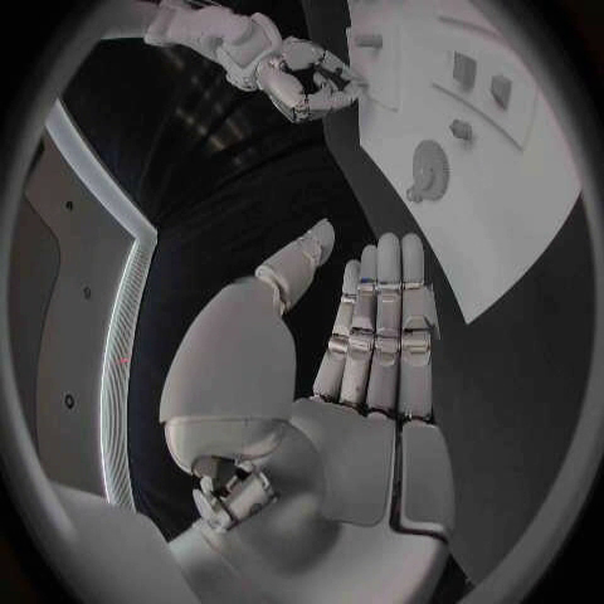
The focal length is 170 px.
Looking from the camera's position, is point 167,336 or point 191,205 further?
point 191,205

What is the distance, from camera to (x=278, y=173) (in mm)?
1091

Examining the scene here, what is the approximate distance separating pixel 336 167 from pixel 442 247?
1022mm

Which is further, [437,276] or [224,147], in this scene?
[224,147]

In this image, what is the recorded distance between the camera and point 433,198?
16.4cm

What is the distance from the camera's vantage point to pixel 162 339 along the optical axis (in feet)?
2.820

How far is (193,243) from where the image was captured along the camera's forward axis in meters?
1.052

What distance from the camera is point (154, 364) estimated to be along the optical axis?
2.701ft

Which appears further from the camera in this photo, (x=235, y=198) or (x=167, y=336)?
(x=235, y=198)

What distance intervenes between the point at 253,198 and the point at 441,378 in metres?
1.211

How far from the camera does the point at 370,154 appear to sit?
30.9cm

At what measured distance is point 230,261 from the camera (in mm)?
912

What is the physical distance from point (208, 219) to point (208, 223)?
0.036 m

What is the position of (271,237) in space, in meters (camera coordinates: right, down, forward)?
(-0.184, -0.281, 0.907)

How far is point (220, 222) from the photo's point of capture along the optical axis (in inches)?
41.36

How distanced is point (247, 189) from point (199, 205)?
1.541ft

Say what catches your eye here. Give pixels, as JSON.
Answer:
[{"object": "board", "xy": [503, 227]}]

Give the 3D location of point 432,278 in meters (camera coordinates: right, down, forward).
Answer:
(0.208, -0.030, 0.235)
